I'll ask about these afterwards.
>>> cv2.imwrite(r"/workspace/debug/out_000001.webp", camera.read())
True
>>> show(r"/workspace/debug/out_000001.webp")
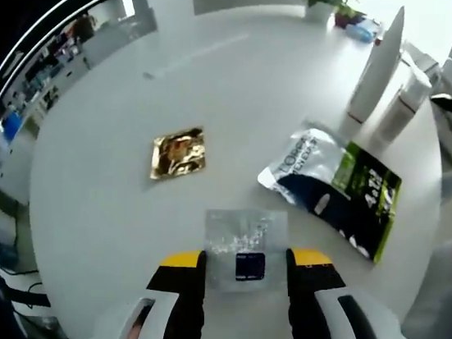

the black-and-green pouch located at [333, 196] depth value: 14.2 centimeters
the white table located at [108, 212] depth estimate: 16.7 centimeters
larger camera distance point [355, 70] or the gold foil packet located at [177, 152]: Point [355, 70]
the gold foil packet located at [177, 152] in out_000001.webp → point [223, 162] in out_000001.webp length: 5.6 centimeters
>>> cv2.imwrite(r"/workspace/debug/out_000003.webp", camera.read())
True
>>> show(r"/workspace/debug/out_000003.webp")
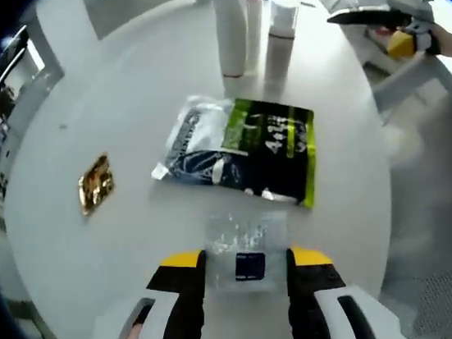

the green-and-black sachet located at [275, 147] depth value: 16.3 centimeters
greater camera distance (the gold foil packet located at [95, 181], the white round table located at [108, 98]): The white round table
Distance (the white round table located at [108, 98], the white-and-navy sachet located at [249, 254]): 33.3 centimeters
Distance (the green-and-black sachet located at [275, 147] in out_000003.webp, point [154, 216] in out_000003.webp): 13.5 centimeters
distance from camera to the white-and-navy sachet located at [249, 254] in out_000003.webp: 11.3 centimeters
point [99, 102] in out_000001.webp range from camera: 30.2 centimeters
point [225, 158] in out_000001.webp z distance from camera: 18.2 centimeters
